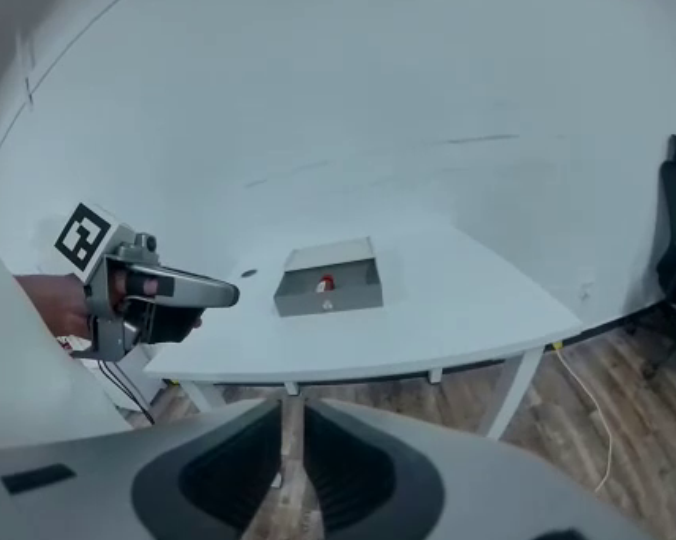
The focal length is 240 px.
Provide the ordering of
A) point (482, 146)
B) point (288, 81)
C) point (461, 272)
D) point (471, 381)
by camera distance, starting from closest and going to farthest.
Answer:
point (461, 272), point (288, 81), point (482, 146), point (471, 381)

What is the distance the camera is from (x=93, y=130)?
63.9cm

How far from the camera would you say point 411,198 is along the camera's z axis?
2.660 feet

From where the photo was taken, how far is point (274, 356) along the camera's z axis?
41.4cm

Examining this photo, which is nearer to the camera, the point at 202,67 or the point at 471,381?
the point at 202,67

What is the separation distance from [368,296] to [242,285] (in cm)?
43.5

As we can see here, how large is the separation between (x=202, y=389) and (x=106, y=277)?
47.4 cm

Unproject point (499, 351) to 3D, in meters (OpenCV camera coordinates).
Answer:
(0.267, 0.126, 0.353)

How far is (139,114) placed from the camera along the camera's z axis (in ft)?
2.12

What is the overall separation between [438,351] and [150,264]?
411 millimetres

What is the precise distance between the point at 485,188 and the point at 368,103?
1.604 ft

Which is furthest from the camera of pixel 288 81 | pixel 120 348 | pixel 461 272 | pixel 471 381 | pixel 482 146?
pixel 471 381

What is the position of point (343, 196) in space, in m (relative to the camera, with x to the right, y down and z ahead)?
(0.023, -0.249, 0.807)

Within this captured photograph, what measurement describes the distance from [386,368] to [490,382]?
3.292ft

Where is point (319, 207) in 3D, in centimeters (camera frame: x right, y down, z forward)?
(-5.9, -21.7, 82.1)

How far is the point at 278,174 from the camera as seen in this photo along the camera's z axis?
0.77 metres

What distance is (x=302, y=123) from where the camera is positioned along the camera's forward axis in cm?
71.2

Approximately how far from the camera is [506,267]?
0.56m

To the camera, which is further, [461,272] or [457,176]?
[457,176]

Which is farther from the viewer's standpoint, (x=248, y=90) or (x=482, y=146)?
(x=482, y=146)

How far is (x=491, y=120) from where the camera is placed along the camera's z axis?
27.63 inches

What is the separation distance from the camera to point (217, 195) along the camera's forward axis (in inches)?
31.23

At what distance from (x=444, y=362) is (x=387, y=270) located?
31.4 centimetres
